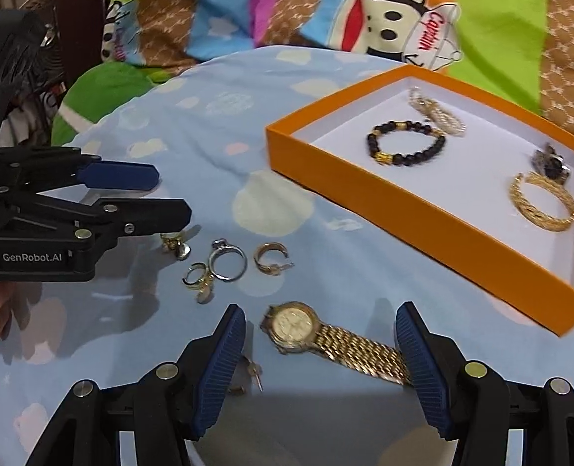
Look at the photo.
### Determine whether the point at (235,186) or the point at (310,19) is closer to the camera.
point at (235,186)

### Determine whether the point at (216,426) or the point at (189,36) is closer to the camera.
point at (216,426)

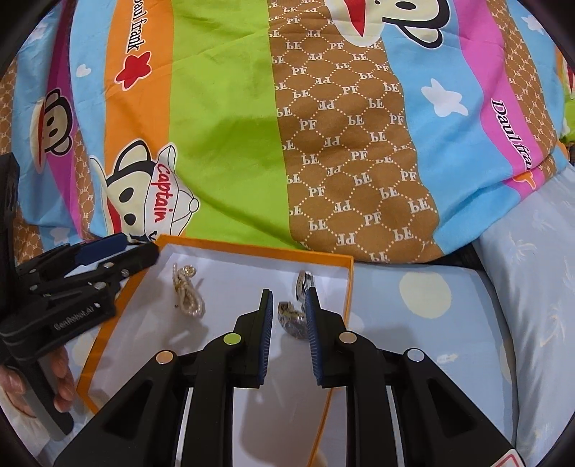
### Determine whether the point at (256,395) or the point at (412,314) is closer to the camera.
point at (256,395)

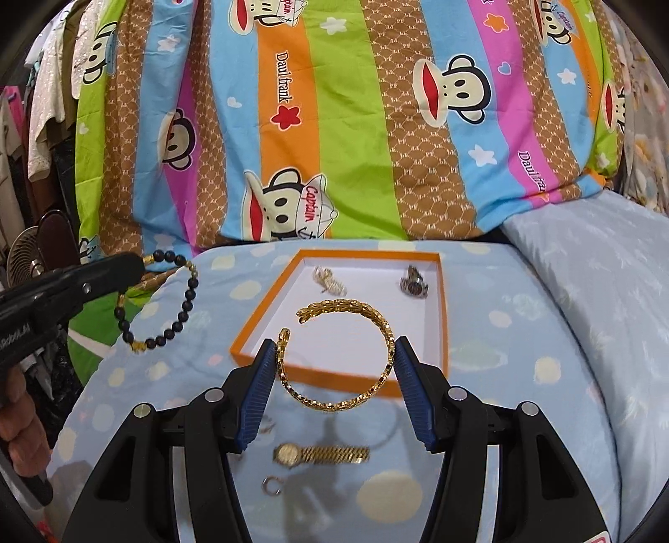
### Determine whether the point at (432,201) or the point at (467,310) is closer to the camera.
point at (467,310)

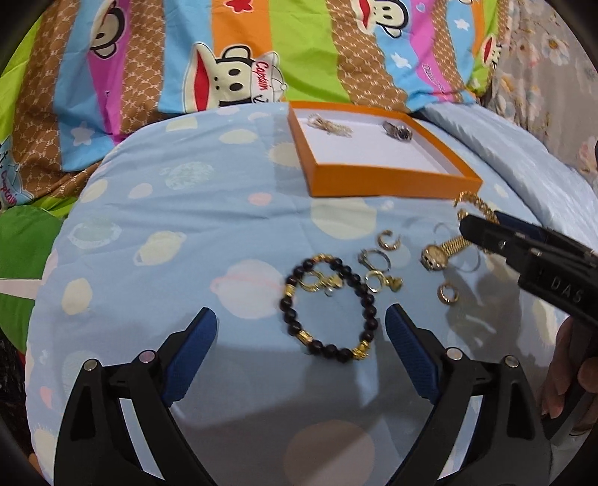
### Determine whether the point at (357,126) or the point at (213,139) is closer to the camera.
point at (213,139)

